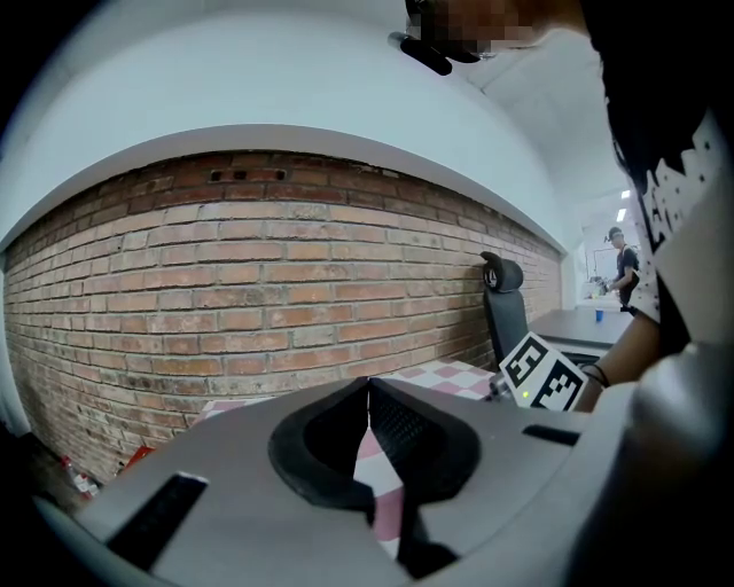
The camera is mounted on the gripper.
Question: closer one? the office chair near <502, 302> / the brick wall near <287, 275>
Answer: The brick wall.

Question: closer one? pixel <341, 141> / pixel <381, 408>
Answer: Pixel <381, 408>.

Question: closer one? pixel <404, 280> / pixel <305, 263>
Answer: Pixel <305, 263>.

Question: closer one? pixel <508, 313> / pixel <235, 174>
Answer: Pixel <235, 174>.

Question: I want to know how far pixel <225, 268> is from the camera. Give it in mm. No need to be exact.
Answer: 370 millimeters.

